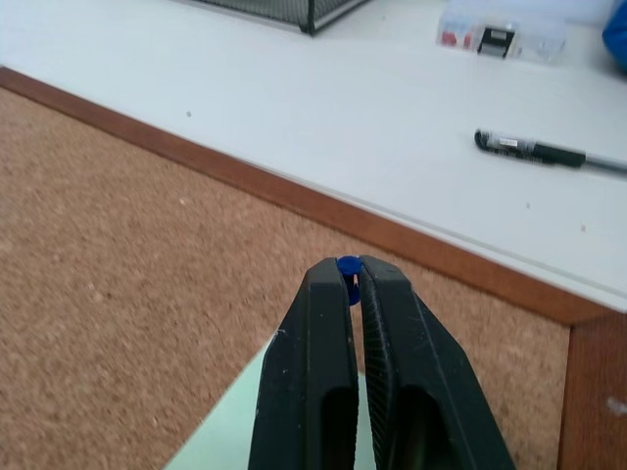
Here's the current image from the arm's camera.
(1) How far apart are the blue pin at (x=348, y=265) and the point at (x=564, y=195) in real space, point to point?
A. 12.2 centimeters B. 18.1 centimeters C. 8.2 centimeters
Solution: B
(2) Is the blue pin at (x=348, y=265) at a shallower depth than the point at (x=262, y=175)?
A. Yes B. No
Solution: A
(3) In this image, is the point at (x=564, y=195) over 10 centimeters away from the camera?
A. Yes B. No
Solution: A
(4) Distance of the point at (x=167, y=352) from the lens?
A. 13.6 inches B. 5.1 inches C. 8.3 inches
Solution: B
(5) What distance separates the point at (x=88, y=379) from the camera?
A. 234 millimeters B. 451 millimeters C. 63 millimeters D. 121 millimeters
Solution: D
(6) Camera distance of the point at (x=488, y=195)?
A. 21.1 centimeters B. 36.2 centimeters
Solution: A
